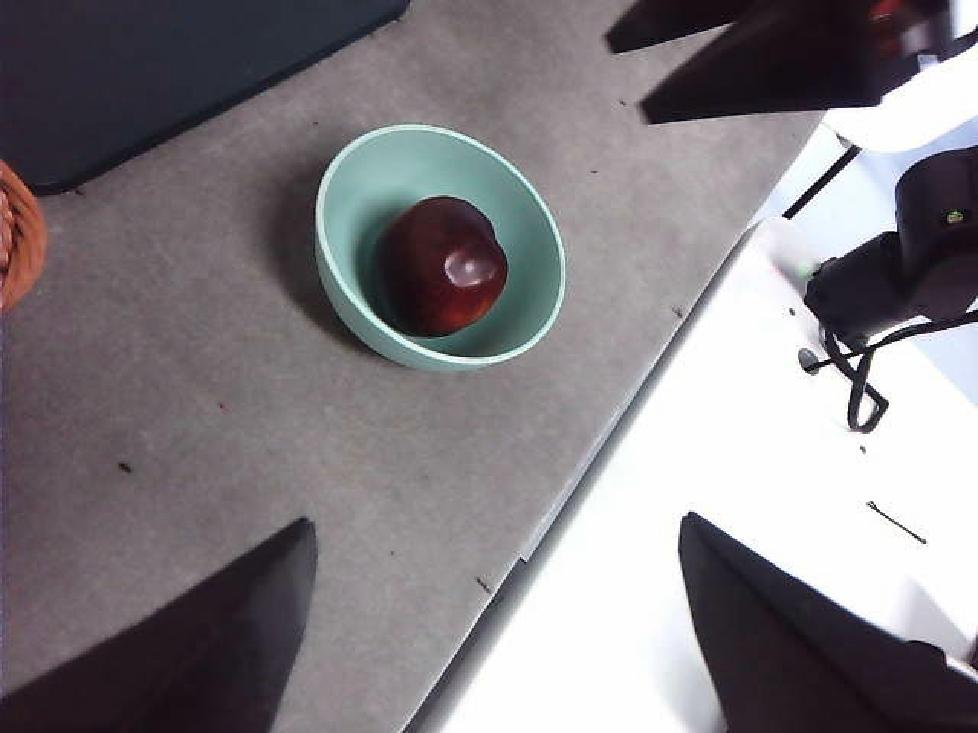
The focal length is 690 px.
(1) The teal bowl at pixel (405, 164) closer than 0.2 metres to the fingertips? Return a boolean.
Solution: false
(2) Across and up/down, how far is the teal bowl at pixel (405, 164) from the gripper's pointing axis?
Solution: 0.048 metres to the left, 0.045 metres up
